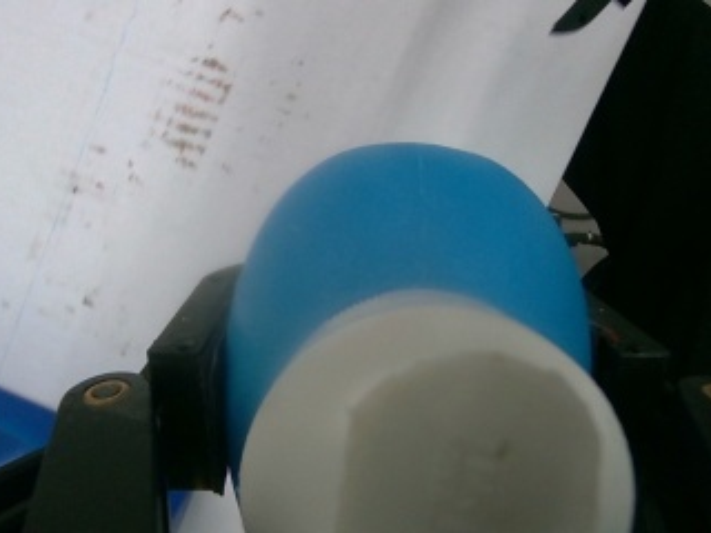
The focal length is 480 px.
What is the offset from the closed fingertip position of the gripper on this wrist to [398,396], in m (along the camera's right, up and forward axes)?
(0.000, -0.007, -0.060)

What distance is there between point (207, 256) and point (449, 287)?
28.1 centimetres

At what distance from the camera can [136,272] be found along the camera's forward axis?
0.32 metres

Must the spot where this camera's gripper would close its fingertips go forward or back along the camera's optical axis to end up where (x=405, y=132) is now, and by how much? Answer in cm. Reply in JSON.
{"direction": "forward", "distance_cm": 20.6}

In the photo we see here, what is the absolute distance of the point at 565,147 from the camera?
0.32 m

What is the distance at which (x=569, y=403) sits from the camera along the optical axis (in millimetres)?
55

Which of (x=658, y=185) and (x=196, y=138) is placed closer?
(x=196, y=138)

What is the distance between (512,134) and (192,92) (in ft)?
0.70

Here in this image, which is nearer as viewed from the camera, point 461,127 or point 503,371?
point 503,371

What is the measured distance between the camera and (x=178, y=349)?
72 mm

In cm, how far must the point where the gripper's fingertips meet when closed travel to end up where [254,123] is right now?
23.8

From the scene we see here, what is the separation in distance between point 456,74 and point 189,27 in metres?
0.18

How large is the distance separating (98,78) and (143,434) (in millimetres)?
322

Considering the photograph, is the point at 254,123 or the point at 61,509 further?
the point at 254,123

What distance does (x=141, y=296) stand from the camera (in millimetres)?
323

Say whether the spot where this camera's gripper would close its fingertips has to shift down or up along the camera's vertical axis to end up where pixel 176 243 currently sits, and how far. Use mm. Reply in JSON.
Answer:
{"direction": "up", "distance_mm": 23}

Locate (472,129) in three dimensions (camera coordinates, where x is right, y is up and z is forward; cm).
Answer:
(7.6, 9.0, 32.1)

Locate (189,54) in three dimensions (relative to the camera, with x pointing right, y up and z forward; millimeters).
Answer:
(-109, 139, 311)

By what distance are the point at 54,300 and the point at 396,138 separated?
25.7cm

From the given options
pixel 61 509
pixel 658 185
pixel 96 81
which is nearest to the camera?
pixel 61 509

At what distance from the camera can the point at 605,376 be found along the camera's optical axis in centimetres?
7.7

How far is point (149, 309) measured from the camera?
324 mm

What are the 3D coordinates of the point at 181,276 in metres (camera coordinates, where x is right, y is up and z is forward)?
(-0.119, -0.007, 0.323)

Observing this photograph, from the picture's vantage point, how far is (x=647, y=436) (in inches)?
2.95

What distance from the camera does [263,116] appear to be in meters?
0.32

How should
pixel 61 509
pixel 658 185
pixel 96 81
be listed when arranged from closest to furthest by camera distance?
pixel 61 509, pixel 96 81, pixel 658 185
